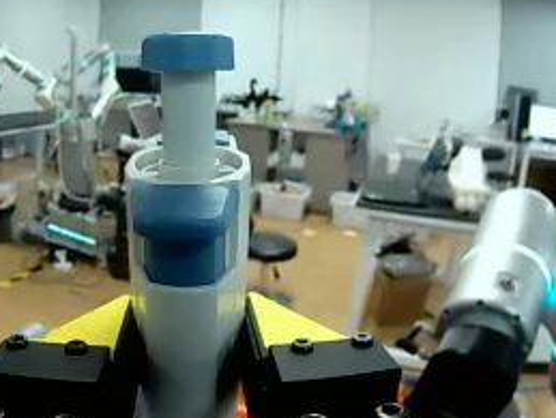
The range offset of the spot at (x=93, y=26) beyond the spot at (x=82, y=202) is 2.93 m.
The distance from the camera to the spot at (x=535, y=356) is 1.89 m.
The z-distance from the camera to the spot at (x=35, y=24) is 4.64 m.
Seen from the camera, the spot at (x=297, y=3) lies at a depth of 5.01 m.
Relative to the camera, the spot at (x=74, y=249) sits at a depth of 2.61 m.
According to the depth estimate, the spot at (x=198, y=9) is 5.24 m from the camera.
